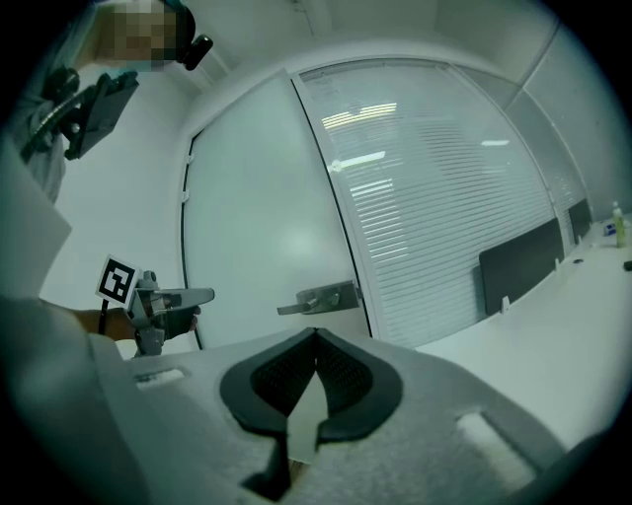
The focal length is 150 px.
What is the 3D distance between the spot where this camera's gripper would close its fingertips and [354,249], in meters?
0.391

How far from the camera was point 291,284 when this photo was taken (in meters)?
0.515

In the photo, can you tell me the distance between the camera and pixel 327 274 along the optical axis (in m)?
0.493

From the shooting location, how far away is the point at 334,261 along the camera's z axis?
1.616 ft

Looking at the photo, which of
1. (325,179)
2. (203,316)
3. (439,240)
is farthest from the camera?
(203,316)

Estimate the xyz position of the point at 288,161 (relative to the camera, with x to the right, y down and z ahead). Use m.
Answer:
(-0.133, -0.379, 0.560)

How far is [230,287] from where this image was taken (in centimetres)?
57.1

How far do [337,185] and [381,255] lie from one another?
0.289m

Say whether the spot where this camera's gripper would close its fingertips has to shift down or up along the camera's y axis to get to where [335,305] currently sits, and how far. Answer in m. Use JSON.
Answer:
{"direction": "down", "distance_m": 0.086}

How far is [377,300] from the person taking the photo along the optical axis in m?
0.447

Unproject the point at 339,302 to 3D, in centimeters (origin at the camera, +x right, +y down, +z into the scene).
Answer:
(4.8, 13.0, 36.7)

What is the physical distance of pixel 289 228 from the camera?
1.753ft

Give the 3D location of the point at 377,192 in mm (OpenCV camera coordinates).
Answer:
(199, -205, 481)

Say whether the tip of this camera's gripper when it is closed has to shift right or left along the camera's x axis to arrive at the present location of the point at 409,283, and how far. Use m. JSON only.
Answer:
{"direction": "right", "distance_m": 0.296}

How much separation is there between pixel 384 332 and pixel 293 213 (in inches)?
20.65

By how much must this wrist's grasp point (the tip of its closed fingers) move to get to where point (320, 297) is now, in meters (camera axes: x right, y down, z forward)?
(0.007, 0.069, 0.276)

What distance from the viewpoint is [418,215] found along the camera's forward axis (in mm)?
447

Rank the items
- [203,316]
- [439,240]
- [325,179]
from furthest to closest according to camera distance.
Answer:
[203,316] > [325,179] > [439,240]

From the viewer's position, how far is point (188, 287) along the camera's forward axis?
639mm

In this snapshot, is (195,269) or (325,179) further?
(195,269)

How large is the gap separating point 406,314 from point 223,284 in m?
0.728

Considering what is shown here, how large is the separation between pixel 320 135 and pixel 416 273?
65.4cm

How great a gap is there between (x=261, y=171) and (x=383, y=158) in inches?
20.10

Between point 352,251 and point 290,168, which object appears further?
point 290,168

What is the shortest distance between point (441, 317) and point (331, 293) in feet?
1.325

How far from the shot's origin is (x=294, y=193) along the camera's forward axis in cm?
54.2

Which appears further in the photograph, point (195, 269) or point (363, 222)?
point (195, 269)
